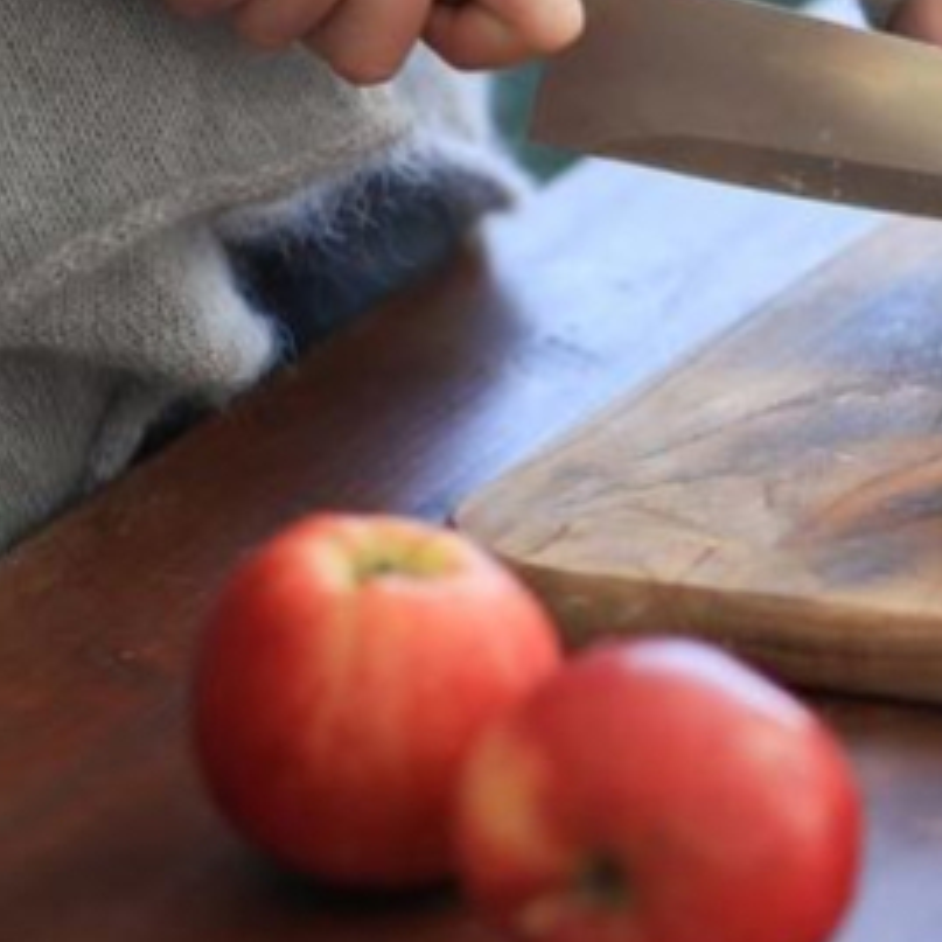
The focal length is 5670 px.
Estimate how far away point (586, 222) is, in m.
1.46
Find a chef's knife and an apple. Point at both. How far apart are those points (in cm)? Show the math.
Chef's knife: at (859, 117), depth ≈ 127.2 cm
Apple: at (660, 835), depth ≈ 100.0 cm
Difference in the image plane ≈ 13.5 cm
Depth difference = 127.2 − 100.0 = 27.2 cm
Straight-line distance = √(difference in the image plane² + depth difference²) = √(13.5² + 27.2²) = 30.4 cm
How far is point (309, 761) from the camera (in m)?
1.06
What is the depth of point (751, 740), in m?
1.01
